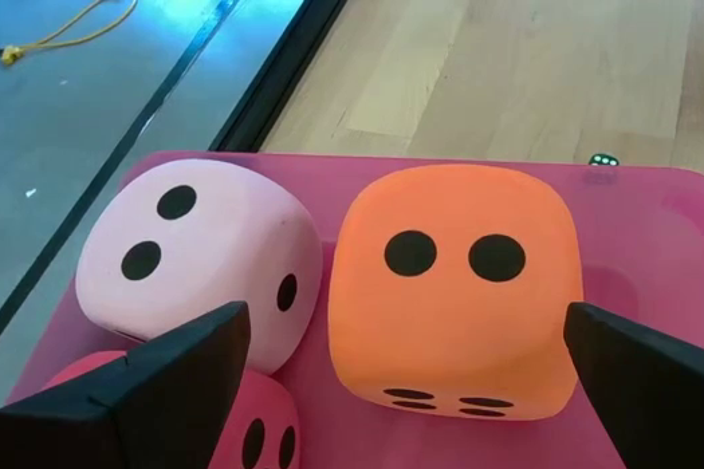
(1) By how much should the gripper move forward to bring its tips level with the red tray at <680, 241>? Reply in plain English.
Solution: That'd be 8.8 cm.
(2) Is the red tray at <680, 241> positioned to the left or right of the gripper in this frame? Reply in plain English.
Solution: Going by the photo, right.
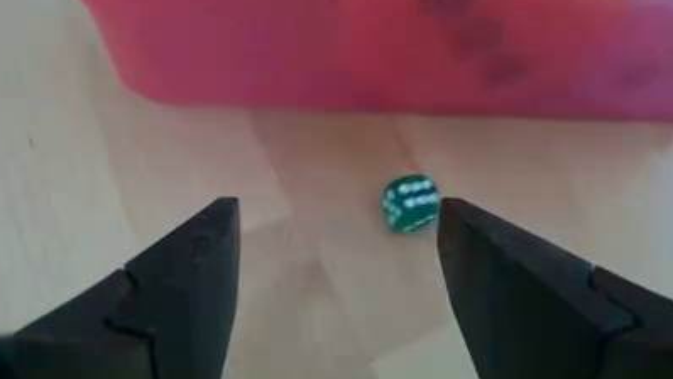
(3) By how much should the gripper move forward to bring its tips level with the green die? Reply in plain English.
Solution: That'd be 5.1 cm.
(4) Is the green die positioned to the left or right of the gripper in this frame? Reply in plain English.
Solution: Going by the photo, right.
